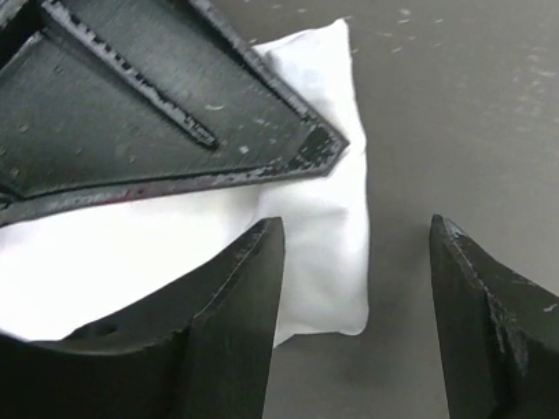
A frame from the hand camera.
How far are the tips of the gripper jaws from the white underwear seen at (323, 245)?
Answer:
1.0cm
